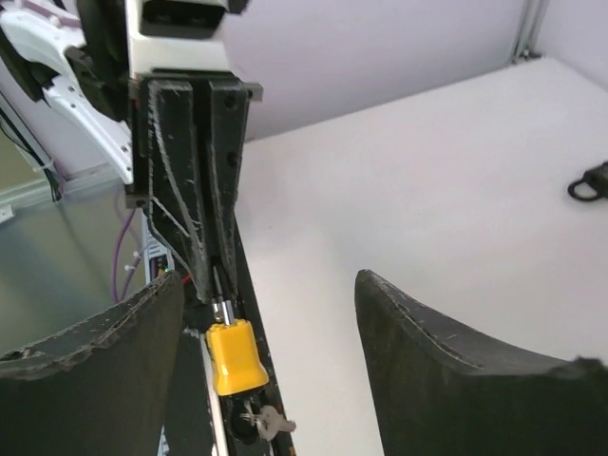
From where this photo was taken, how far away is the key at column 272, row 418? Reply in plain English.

The camera sees the key at column 272, row 418 at a depth of 23.5 cm.

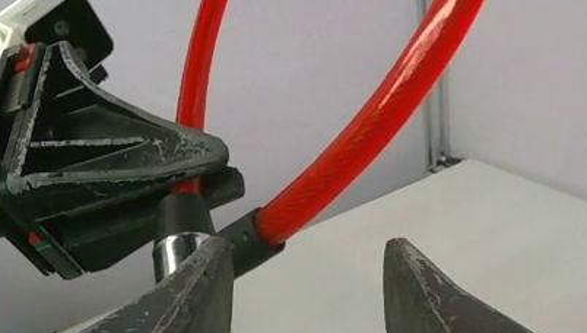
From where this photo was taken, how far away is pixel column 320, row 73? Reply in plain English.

The camera sees pixel column 320, row 73 at a depth of 89.5 cm.

